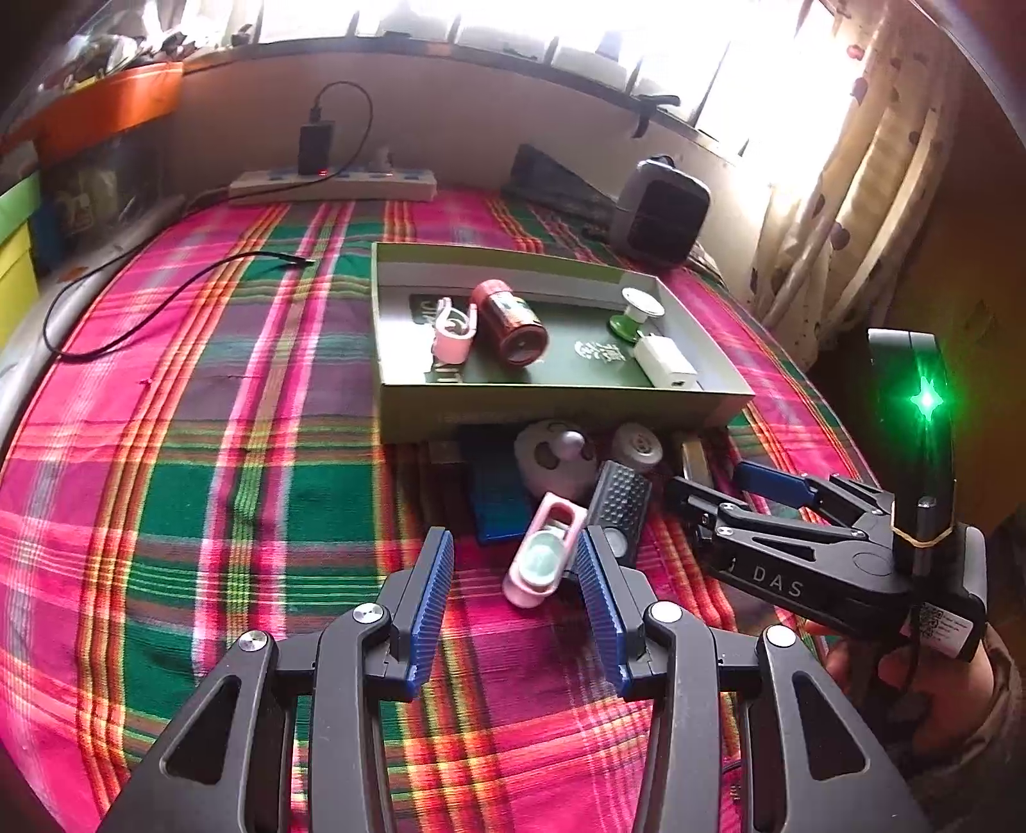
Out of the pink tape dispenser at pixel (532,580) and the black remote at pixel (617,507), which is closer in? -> pink tape dispenser
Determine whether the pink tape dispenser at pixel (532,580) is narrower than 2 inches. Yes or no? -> yes
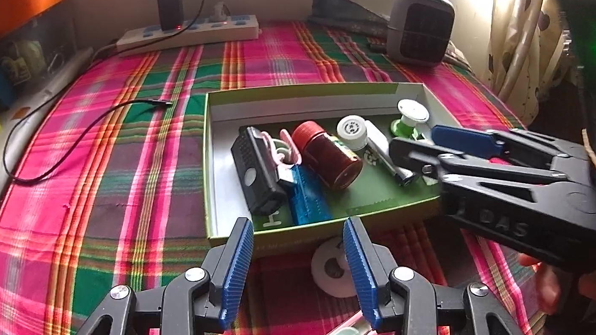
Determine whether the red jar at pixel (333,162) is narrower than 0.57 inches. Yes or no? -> no
